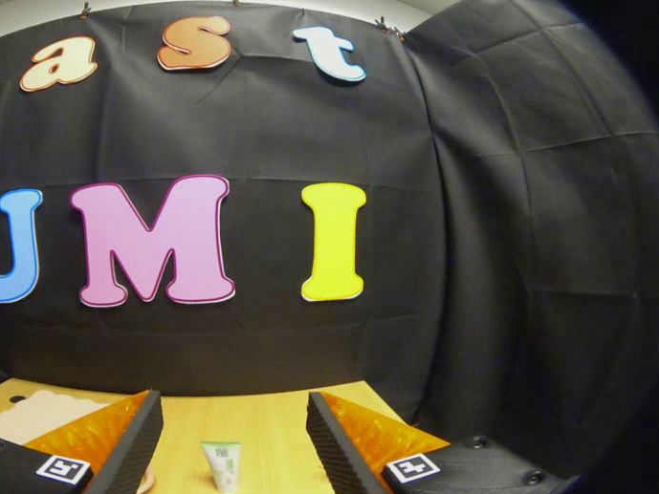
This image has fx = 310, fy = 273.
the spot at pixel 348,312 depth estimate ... 75.8 cm.
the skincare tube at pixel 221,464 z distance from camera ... 32.1 cm.
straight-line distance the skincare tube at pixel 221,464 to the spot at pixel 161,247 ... 49.3 cm.
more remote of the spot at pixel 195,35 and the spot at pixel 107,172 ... The spot at pixel 195,35.
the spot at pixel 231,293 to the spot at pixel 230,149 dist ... 37.2 cm.
